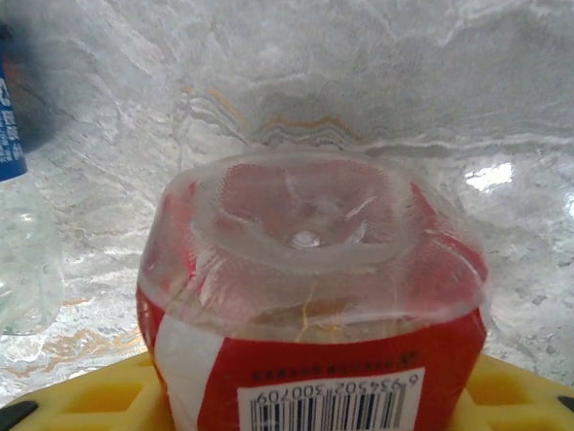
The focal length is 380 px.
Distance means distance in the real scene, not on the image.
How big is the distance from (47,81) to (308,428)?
0.367 ft

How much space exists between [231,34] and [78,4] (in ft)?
0.136

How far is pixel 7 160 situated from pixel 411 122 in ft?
0.334

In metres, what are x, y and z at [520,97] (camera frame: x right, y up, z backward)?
(0.055, 0.028, -0.087)

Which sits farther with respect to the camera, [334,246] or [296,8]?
[296,8]

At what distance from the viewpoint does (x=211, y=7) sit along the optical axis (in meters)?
0.092

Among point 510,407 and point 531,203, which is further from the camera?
point 531,203

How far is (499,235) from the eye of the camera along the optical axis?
10.1cm

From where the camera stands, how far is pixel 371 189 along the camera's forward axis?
0.085 meters

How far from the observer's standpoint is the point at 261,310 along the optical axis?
0.051m

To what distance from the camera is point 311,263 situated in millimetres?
60

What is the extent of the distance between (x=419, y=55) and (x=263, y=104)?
0.130ft

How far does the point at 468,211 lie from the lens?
10.0 cm

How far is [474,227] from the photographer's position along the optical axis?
0.101m

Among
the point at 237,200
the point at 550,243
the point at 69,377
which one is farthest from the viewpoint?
the point at 69,377

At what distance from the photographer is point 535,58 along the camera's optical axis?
0.275ft

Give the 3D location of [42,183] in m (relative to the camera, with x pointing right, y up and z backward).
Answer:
(-0.078, 0.010, -0.120)
